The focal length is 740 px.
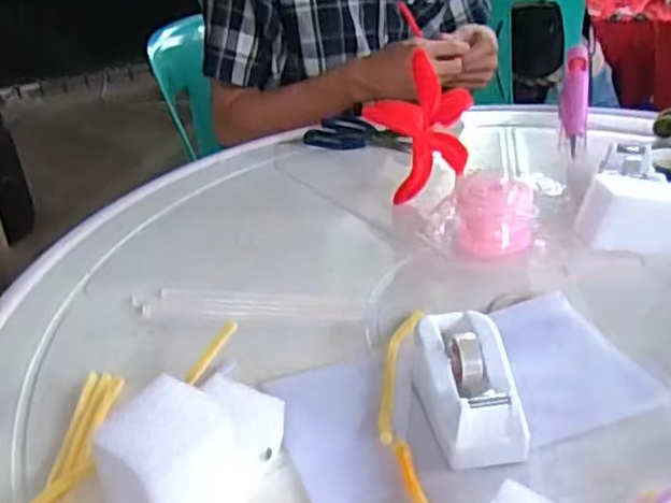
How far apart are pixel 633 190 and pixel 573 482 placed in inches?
10.25

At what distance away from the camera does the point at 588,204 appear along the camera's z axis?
608 millimetres

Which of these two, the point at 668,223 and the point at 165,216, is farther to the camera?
the point at 165,216

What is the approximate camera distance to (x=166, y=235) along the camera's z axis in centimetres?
69.1

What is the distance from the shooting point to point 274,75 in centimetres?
103.3

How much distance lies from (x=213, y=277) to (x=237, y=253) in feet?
0.13

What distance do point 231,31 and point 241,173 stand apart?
0.28 m

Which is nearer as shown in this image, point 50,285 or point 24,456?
point 24,456

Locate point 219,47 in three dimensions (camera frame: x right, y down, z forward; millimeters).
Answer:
(-155, -273, 988)

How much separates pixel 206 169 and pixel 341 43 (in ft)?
1.11

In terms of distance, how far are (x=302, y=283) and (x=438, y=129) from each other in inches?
8.20

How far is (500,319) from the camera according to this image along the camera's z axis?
54.5cm

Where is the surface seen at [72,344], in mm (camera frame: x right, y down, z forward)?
(-202, 71, 560)

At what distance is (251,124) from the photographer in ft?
3.48

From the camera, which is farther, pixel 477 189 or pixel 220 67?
pixel 220 67

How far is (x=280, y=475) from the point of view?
1.455 ft

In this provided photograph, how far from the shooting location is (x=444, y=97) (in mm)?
719

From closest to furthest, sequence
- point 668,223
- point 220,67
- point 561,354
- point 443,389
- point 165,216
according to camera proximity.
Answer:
point 443,389
point 561,354
point 668,223
point 165,216
point 220,67

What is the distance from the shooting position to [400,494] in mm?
427

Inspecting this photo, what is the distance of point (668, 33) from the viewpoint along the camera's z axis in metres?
1.97

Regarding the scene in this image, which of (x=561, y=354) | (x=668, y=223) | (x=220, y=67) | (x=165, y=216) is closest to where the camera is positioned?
(x=561, y=354)

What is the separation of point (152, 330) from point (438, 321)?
22.5 centimetres

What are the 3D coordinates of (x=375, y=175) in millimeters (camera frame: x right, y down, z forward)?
(42, -79, 781)
